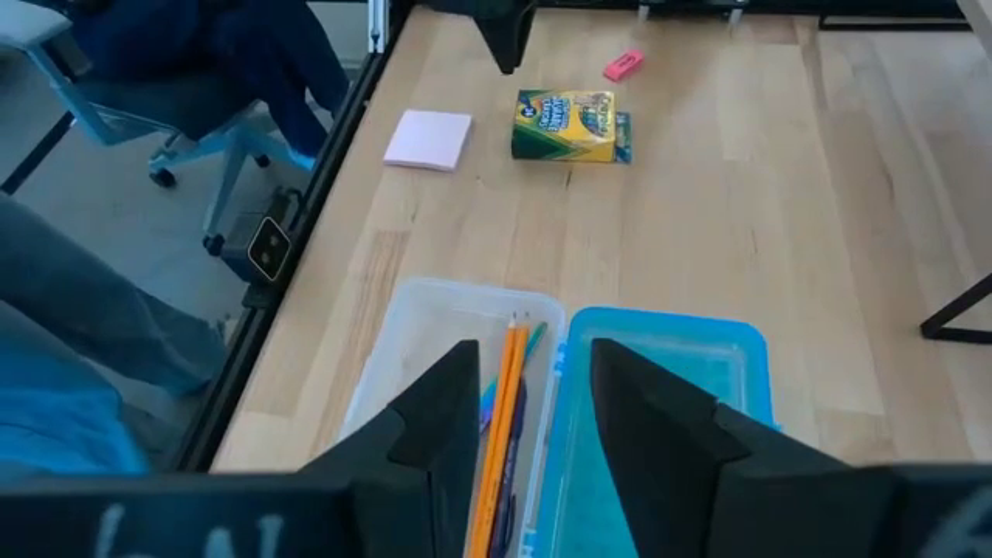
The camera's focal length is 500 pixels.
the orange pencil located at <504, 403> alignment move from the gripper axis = left by 0.002 meters, down by 0.152 meters
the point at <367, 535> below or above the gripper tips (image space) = below
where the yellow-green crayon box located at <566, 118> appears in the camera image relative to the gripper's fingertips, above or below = above
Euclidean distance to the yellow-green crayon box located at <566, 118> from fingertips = 0.434 meters
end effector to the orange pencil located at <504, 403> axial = 0.206 meters
